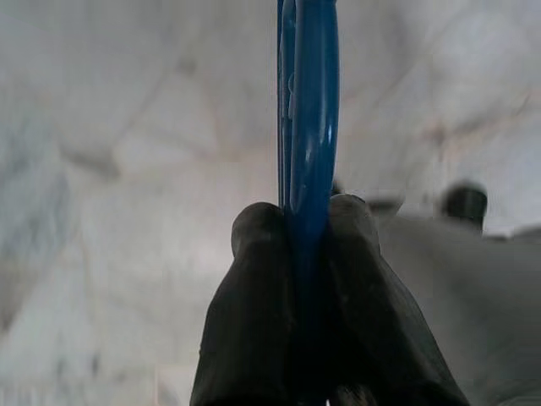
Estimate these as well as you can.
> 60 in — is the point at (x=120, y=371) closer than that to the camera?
Yes
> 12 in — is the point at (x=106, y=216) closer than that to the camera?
No
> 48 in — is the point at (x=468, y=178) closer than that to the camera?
Yes
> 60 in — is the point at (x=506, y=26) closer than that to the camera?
Yes
